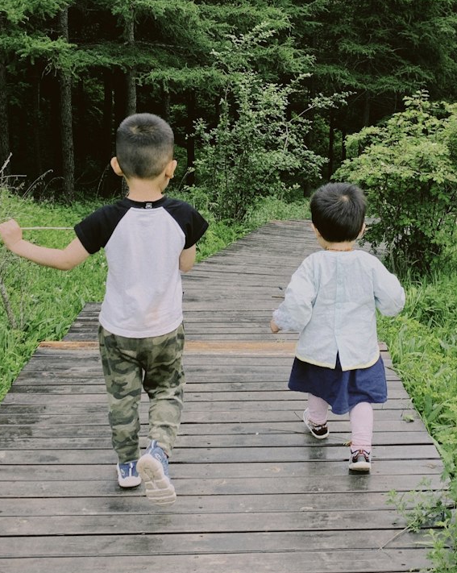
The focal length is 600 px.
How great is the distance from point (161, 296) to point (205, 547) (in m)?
1.05

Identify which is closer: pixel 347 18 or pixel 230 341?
pixel 230 341

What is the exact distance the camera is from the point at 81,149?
854 inches

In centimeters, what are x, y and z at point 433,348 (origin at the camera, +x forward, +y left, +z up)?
(488, -164, -48)

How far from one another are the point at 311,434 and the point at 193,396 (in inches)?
34.2

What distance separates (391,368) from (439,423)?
710 millimetres

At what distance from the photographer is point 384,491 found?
3.03 meters

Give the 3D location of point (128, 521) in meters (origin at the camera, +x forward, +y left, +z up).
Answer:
(2.82, 0.44, -1.02)

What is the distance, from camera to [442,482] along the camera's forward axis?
10.1 feet

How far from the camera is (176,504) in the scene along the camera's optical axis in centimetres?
294

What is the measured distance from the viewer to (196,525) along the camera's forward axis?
2789mm

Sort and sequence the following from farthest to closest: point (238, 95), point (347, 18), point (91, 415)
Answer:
point (347, 18)
point (238, 95)
point (91, 415)

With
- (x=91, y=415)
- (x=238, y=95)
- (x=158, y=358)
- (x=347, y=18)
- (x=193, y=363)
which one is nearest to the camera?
(x=158, y=358)

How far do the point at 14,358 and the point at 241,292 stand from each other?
2.49 meters

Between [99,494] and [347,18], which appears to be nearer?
[99,494]

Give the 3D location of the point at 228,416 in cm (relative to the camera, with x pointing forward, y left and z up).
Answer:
(377, 0, -77)

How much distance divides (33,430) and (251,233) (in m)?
6.91

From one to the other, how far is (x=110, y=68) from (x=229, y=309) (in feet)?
30.5

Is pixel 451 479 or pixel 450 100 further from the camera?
pixel 450 100

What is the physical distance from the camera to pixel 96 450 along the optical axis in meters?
3.40

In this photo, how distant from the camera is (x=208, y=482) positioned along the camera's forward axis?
311cm

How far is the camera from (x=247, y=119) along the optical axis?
32.9ft

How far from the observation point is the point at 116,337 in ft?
9.07
